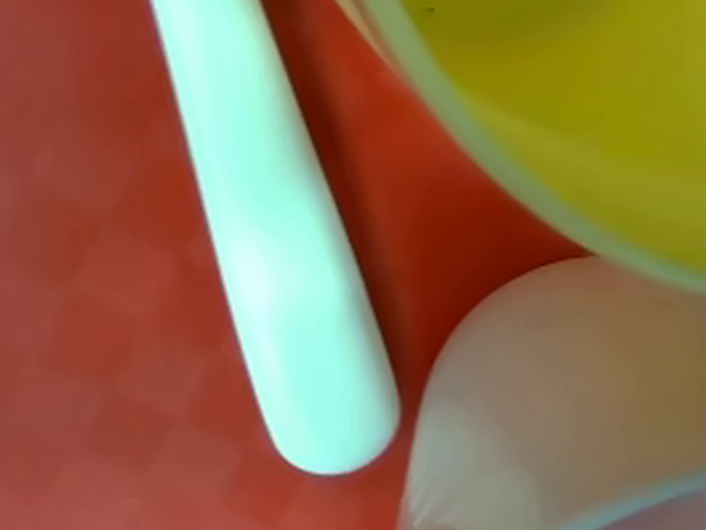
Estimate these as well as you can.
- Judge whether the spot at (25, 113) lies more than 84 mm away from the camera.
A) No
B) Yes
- B
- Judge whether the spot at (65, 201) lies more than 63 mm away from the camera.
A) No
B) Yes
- B
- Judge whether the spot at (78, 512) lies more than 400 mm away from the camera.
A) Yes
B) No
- B
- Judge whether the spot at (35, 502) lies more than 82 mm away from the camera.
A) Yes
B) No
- A
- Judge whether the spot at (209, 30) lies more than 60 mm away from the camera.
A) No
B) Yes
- B
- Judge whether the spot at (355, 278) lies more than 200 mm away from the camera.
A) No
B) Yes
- A
